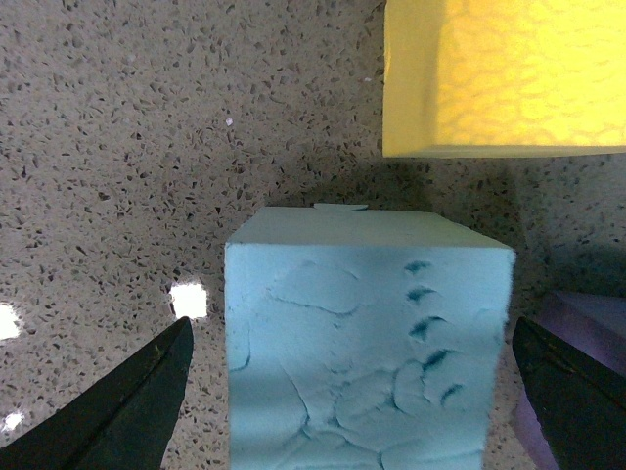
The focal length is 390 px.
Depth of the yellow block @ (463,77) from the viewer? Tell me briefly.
The estimated depth of the yellow block @ (463,77) from the camera is 0.061 meters.
